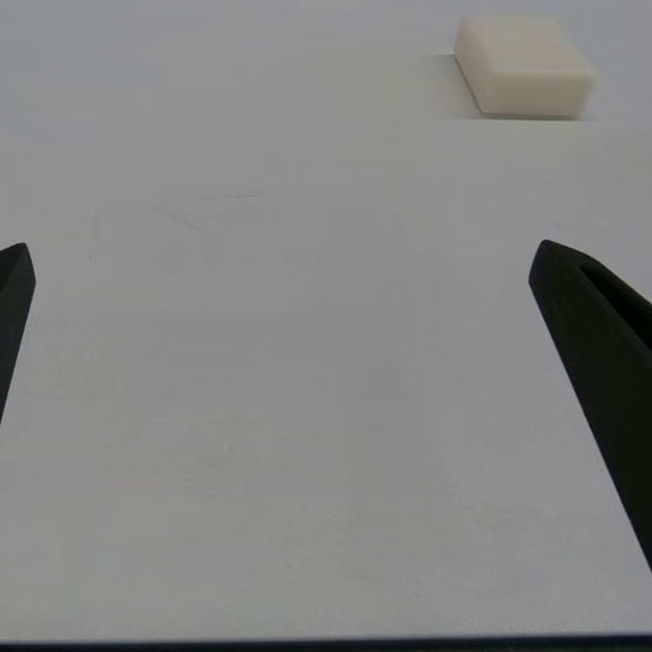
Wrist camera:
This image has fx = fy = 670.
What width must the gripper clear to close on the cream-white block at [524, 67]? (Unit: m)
0.076
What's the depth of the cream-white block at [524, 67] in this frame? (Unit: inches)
14.6
